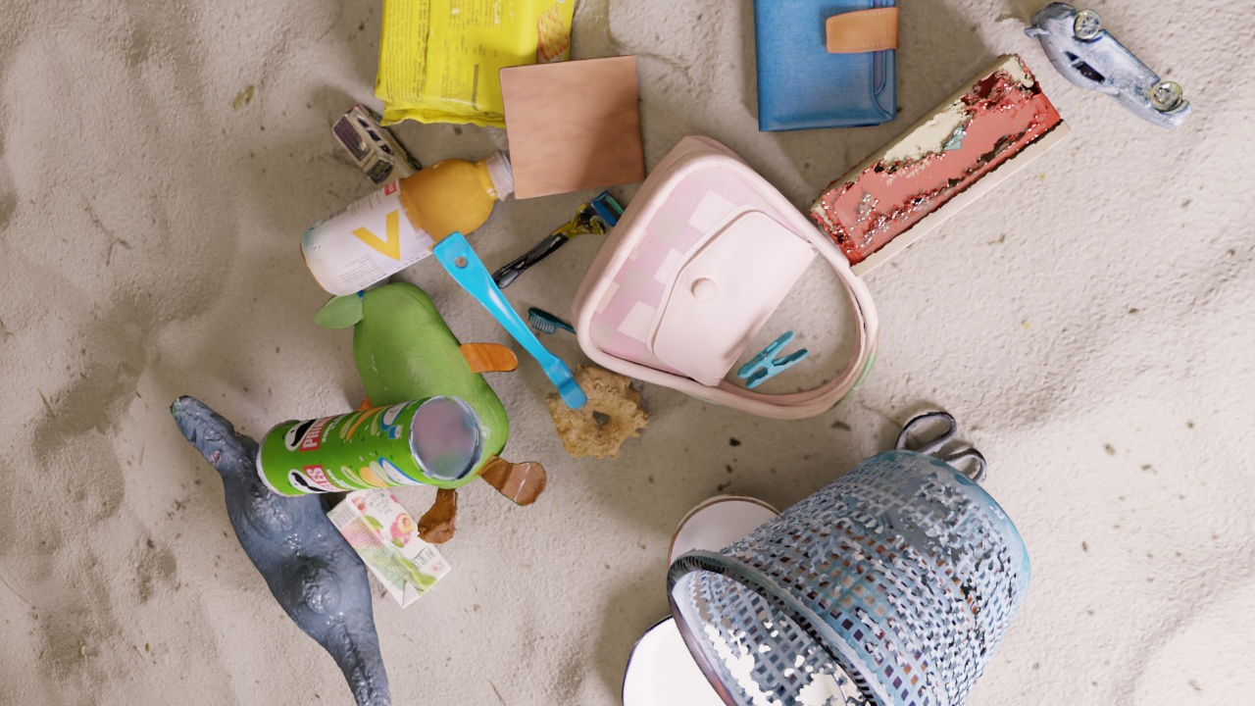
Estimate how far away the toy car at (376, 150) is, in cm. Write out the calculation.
Opposite edges: (343, 113), (400, 178)
Real size across the line of sight ≈ 7.6 cm
Size in pixels = √((400 − 343)² + (178 − 113)²) = 86 px
Focal length ≈ 900 px
Depth = focal length × real size ÷ size in pixels = 900 × 7.6 ÷ 86 = 79.5 cm
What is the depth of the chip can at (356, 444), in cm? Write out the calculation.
Opposite edges: (257, 452), (483, 439)
Real size across the line of sight ≈ 19.2 cm
Size in pixels = √((483 − 257)² + (452 − 439)²) = 226 px
Depth = focal length × real size ÷ size in pixels = 900 × 19.2 ÷ 226 = 76.5 cm
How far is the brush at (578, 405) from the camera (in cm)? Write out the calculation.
Opposite edges: (457, 231), (609, 457)
Real size across the line of sight ≈ 22.2 cm
Size in pixels = √((609 − 457)² + (457 − 231)²) = 272 px
Depth = focal length × real size ÷ size in pixels = 900 × 22.2 ÷ 272 = 73.5 cm
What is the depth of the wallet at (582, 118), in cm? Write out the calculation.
Opposite edges: (506, 132), (640, 117)
Real size across the line of sight ≈ 10.6 cm
Size in pixels = √((640 − 506)² + (132 − 117)²) = 135 px
Depth = focal length × real size ÷ size in pixels = 900 × 10.6 ÷ 135 = 70.7 cm
